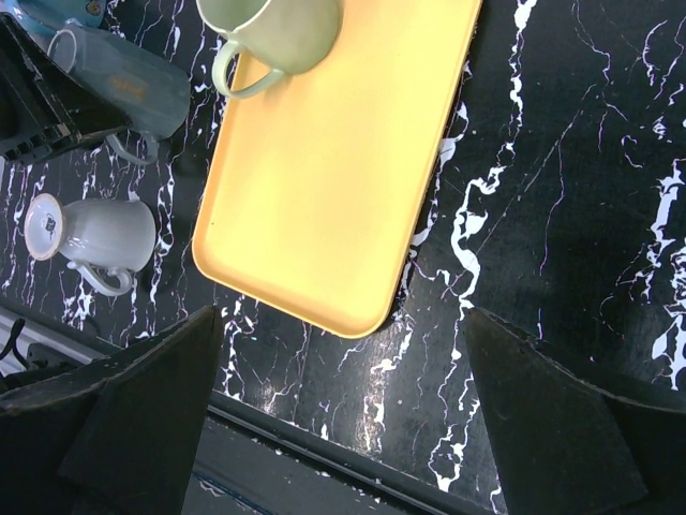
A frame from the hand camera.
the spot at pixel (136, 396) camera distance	8.9 cm
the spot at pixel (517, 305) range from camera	29.2 cm
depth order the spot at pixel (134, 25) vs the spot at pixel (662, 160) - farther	the spot at pixel (134, 25)
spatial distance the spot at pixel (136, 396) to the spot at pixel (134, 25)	56.1 cm
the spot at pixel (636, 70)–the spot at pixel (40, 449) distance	34.2 cm
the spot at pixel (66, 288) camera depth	54.2 cm
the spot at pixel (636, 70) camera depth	26.5 cm
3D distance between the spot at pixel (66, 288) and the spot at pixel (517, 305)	54.5 cm
